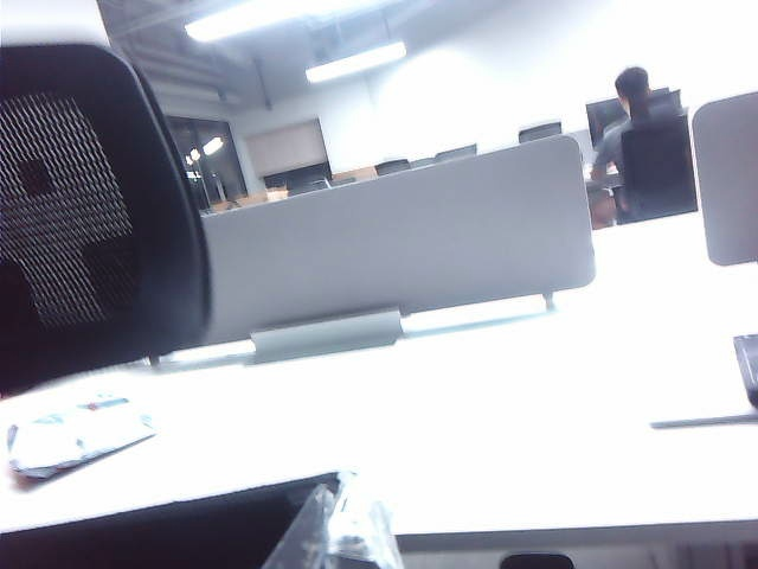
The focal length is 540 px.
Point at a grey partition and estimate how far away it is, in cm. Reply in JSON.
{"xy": [403, 256], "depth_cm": 118.6}
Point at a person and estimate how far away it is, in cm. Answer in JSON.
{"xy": [635, 120], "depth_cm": 325.6}
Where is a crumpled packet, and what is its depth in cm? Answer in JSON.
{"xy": [71, 433], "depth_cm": 93.8}
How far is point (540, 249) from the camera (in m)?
1.128
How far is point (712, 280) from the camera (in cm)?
107.8
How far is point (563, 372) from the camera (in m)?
0.821
